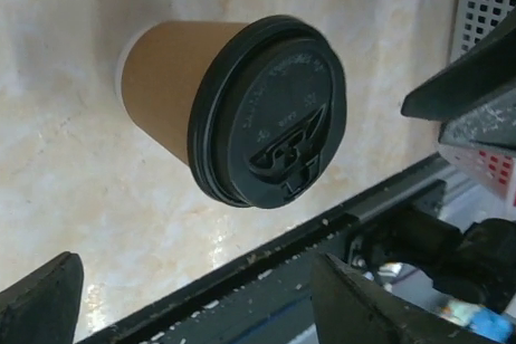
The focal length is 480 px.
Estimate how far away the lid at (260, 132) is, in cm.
20.9
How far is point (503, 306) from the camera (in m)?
0.46
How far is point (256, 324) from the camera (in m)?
0.47
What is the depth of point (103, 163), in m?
0.29
